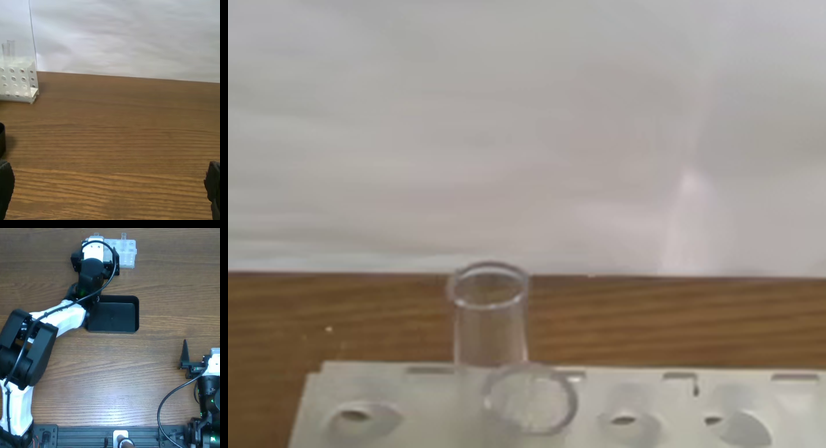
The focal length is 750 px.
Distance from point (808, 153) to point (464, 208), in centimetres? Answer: 15.4
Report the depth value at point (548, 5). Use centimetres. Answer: 28.5
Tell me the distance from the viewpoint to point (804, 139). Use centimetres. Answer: 32.4
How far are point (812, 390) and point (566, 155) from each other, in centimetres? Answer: 16.8
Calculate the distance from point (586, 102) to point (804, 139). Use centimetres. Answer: 9.8
